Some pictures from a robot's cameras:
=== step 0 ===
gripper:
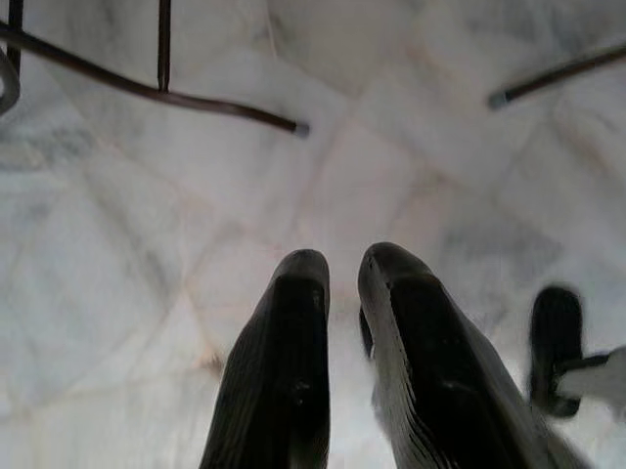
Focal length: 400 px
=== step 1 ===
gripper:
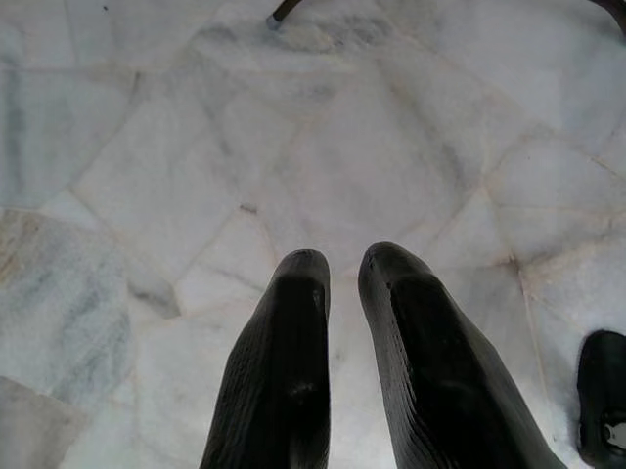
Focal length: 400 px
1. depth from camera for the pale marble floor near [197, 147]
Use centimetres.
80.5
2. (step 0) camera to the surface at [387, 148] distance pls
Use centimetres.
68.6
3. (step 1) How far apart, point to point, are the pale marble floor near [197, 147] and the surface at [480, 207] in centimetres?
55.4
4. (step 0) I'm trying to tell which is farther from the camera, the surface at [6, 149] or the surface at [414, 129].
surface at [6, 149]
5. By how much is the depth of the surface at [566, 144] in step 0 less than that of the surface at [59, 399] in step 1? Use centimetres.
11.8
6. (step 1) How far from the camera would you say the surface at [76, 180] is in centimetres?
84.7
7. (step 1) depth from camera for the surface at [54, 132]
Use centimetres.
87.0
